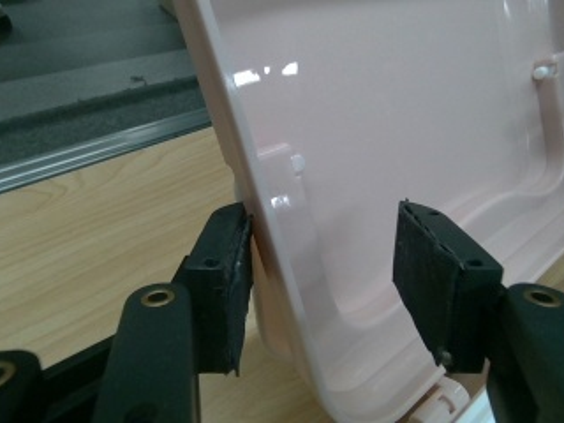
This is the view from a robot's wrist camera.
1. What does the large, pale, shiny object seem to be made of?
Glossy plastic
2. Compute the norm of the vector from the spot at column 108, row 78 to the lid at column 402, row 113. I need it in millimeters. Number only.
1461
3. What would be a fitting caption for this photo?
A black robotic gripper reaches around the edge of a glossy pale pink plastic lid.
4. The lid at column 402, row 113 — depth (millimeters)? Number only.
174
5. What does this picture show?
A gripper's two black jaws are on either side of the edge of a pale pink plastic lid, with a light wood-look surface below and a dark grey area behind.
